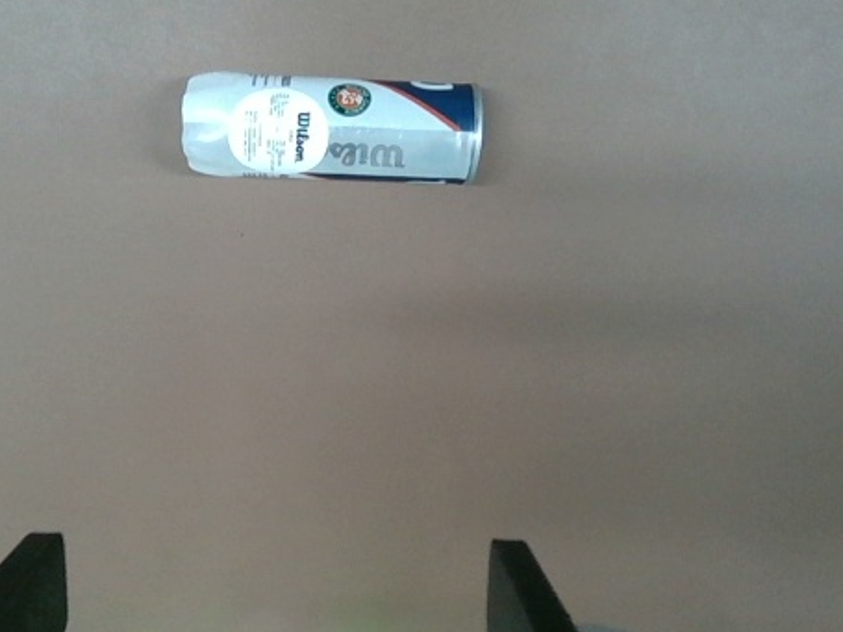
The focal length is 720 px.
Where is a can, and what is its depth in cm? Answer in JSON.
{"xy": [251, 125], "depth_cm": 50.4}
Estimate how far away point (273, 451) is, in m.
0.66
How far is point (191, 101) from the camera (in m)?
0.51
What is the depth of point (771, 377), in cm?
63.9
